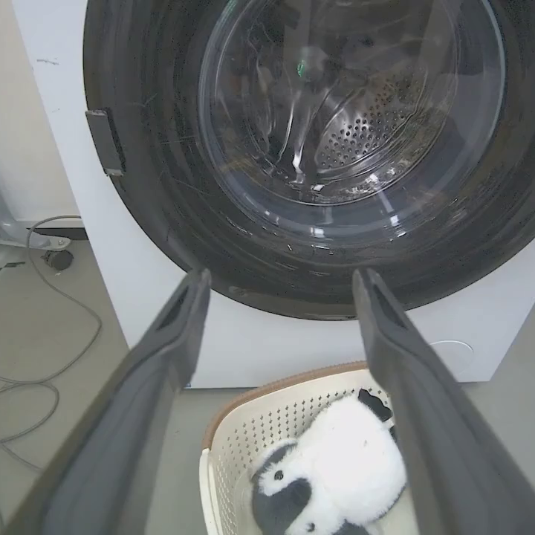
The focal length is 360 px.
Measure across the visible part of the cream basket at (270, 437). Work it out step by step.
Actual size ≈ 25.7 cm
Edges: (201, 501), (353, 363)
Size in pixels = √((353 - 201)² + (501 - 363)²) = 205 px
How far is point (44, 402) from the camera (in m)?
0.650
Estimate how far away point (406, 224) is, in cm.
44.6
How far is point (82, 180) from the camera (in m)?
0.396
